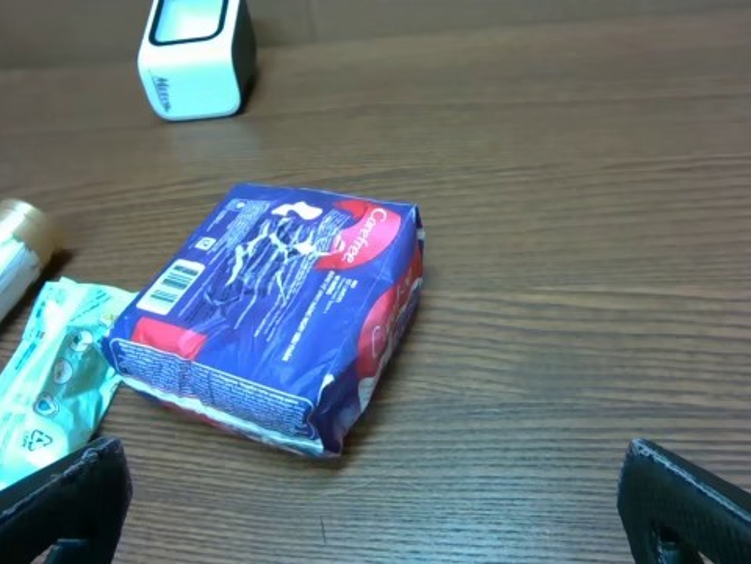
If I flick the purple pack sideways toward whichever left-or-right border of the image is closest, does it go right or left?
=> left
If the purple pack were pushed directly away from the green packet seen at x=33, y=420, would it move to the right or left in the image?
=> right
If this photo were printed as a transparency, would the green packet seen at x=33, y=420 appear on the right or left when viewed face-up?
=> left
